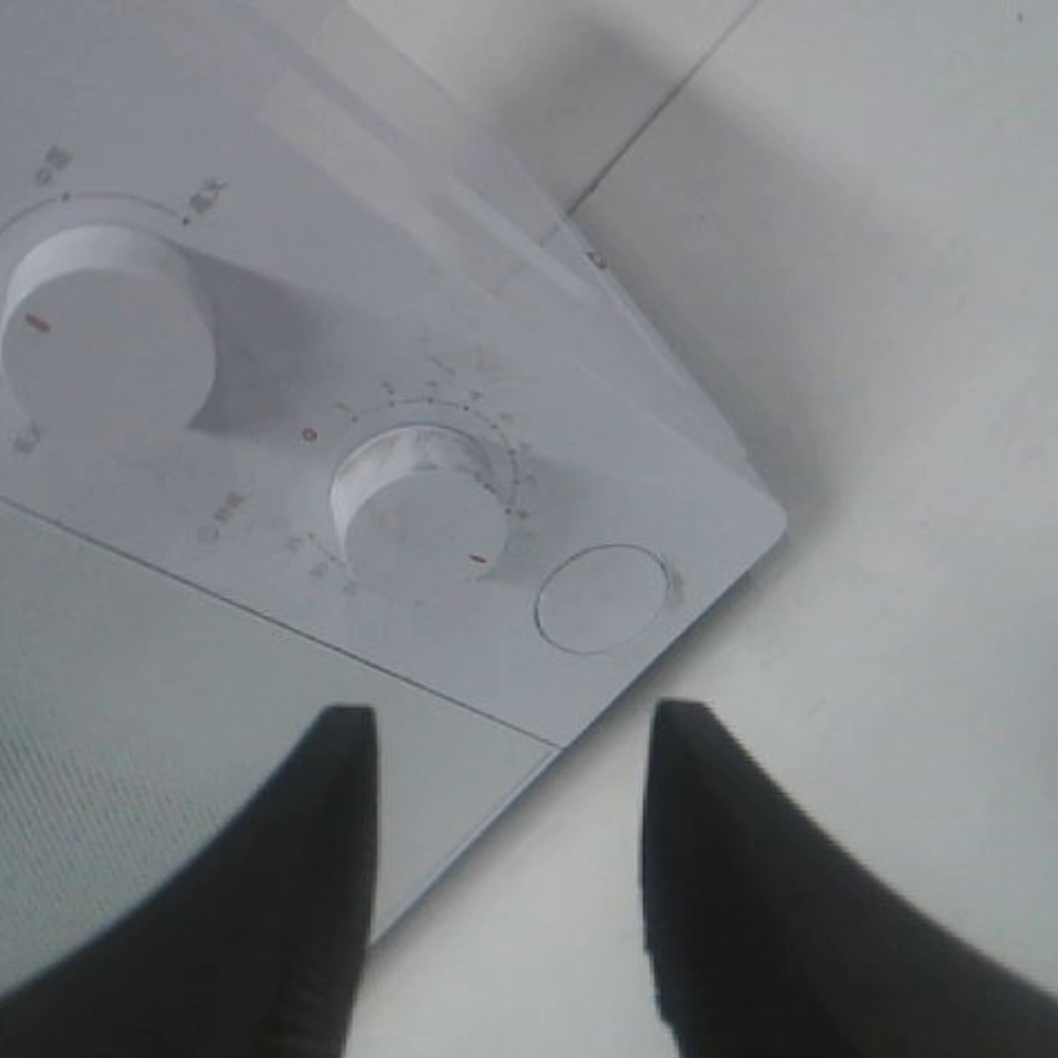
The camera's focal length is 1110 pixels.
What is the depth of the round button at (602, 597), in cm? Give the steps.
Physical span ≈ 3.6 cm
Opposite edges: (554, 646), (649, 551)
Apparent span = √((649 - 554)² + (646 - 551)²) = 134 px
Distance from the camera = focal length · physical span / apparent span = 1110 · 3.6 / 134 = 29.8 cm
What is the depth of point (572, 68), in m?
0.564
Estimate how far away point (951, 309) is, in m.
0.305
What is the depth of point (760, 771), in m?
0.099
